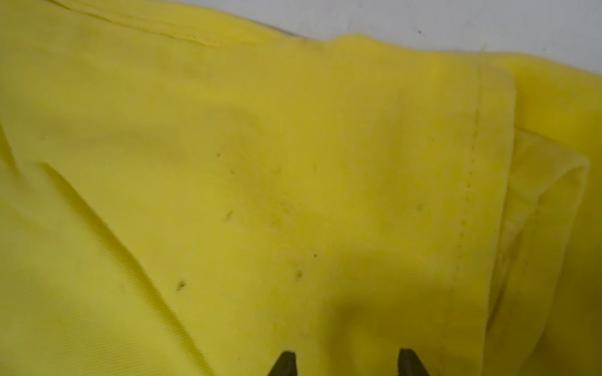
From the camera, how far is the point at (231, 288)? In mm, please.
About 127 millimetres.
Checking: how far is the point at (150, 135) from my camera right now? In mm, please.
It's roughly 158 millimetres from the lens.
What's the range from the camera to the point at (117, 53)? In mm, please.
I'd say 179 millimetres.
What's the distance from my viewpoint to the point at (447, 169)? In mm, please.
114 millimetres, roughly.
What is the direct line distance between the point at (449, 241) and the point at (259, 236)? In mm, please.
I'd say 81 millimetres.
